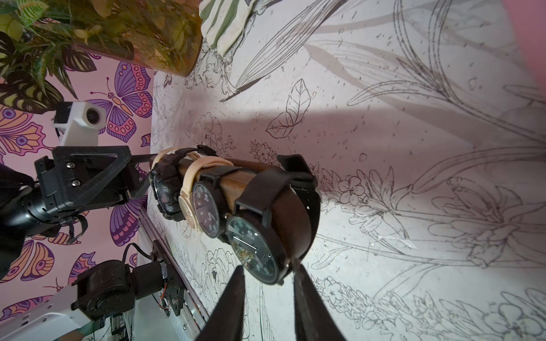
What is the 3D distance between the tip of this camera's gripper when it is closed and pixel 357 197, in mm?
96

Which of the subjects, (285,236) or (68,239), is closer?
(285,236)

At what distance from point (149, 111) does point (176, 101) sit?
29.3cm

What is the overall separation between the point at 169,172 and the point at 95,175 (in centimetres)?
13.6

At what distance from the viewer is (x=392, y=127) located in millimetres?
136

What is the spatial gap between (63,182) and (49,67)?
7.01 inches

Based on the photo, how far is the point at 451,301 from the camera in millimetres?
114

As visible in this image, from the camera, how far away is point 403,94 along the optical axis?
13.1 centimetres

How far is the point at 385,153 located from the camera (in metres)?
0.139

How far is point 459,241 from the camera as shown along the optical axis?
11.2 centimetres

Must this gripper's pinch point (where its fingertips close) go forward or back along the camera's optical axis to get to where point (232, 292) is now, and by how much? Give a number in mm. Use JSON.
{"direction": "back", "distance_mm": 20}

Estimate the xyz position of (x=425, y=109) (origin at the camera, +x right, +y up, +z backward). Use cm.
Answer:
(10.1, 3.5, -12.3)

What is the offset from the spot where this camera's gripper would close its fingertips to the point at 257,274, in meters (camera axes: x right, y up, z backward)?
(-0.007, -0.006, -0.014)

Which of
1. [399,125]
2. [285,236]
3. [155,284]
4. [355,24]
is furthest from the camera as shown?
[155,284]

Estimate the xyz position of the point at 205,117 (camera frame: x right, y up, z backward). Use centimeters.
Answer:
(-11.0, 8.2, -33.7)

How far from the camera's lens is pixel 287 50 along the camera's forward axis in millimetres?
204

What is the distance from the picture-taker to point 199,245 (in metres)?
0.353

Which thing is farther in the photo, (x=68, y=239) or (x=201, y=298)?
(x=68, y=239)

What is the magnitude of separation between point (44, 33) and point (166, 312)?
0.535 meters

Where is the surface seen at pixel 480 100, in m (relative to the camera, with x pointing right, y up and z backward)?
(0.117, 0.034, -0.106)

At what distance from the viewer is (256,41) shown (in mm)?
238

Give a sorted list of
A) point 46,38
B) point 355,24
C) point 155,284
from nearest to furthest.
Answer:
point 355,24 < point 46,38 < point 155,284

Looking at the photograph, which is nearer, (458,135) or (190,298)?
(458,135)

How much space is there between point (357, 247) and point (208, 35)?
0.332 metres

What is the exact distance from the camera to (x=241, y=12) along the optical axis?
0.807 feet

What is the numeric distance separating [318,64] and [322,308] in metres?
0.177

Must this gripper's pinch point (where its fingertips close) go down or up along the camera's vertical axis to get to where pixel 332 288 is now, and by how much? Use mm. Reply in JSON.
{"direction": "down", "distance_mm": 49}
